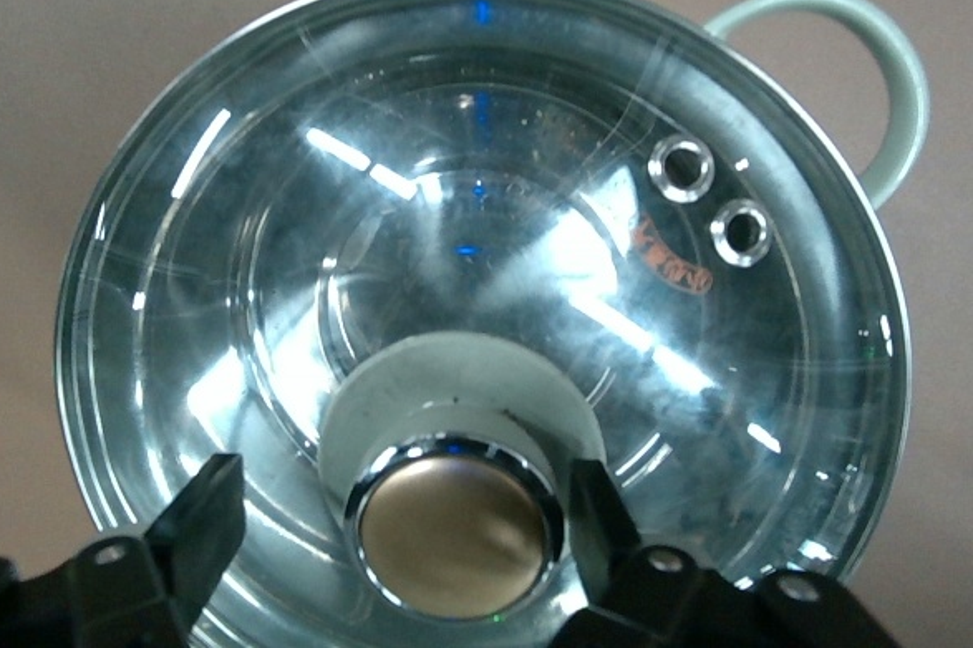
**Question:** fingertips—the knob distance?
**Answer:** 4 cm

